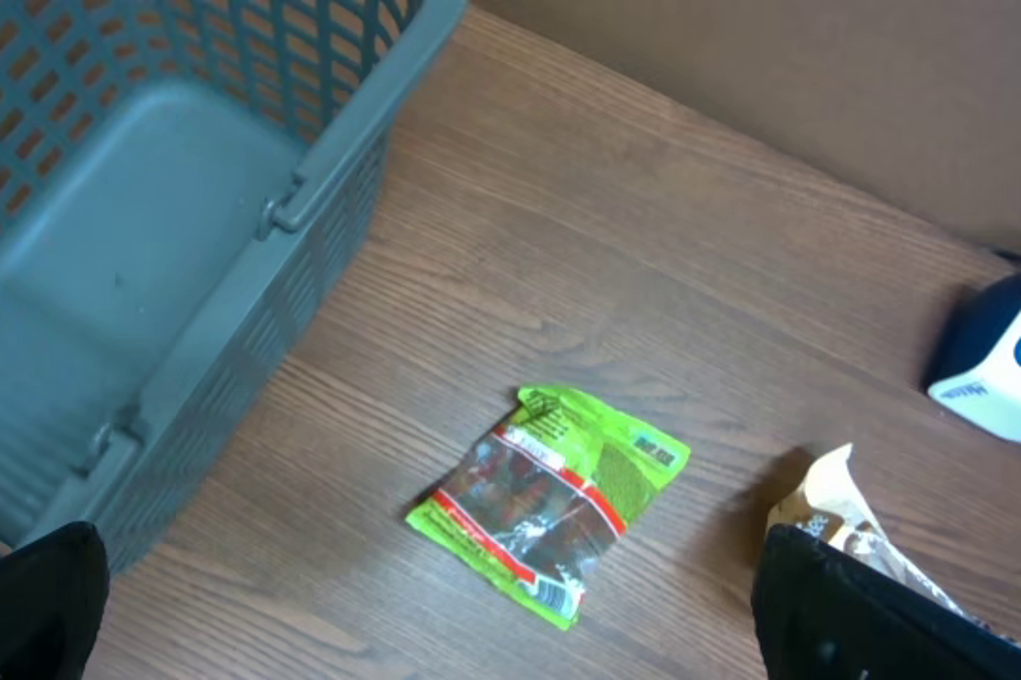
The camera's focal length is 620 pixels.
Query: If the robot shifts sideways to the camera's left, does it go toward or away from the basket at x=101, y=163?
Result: toward
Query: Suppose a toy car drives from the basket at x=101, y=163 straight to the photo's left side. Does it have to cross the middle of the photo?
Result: no
